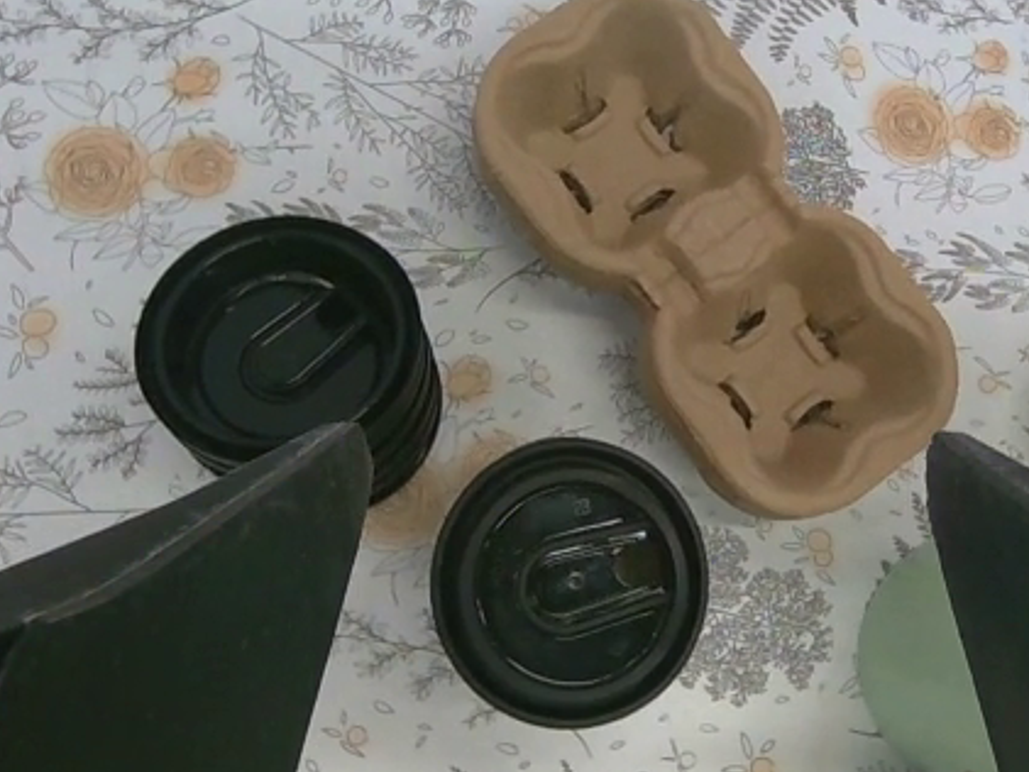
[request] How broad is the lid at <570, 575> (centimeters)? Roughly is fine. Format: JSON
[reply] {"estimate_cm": 9}
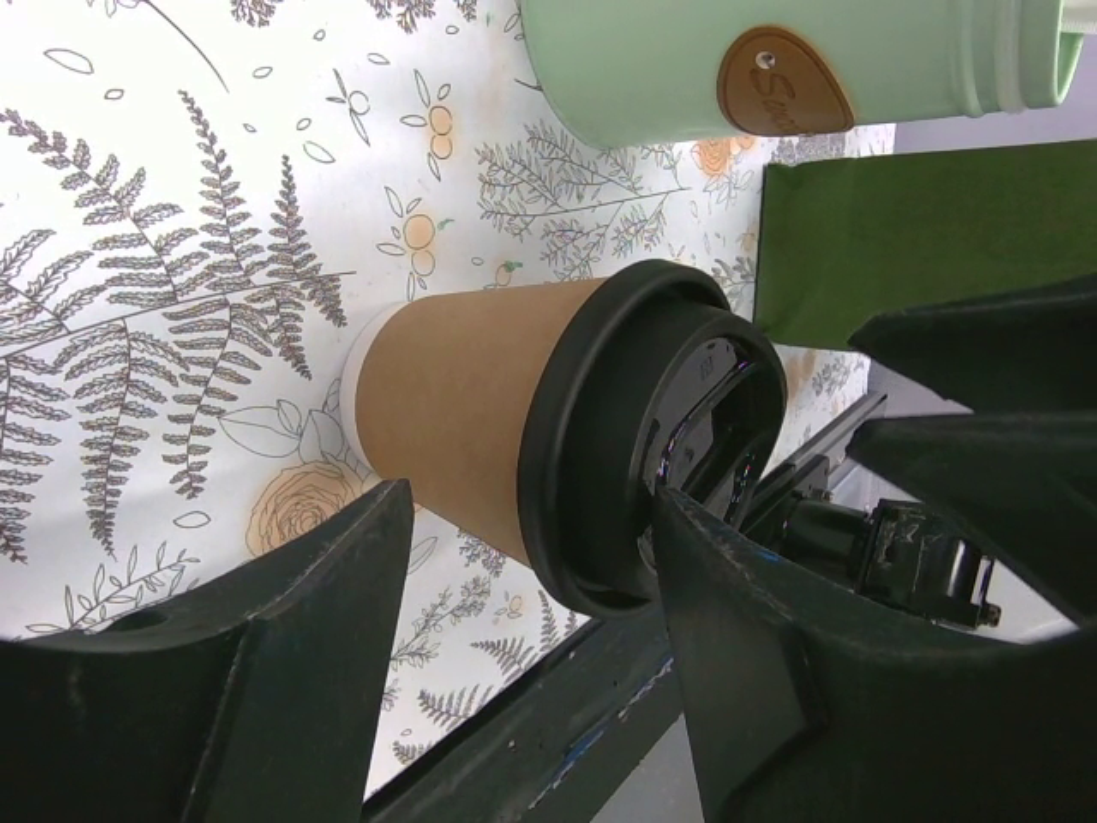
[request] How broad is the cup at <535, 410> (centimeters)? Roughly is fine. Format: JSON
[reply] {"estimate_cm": 11}
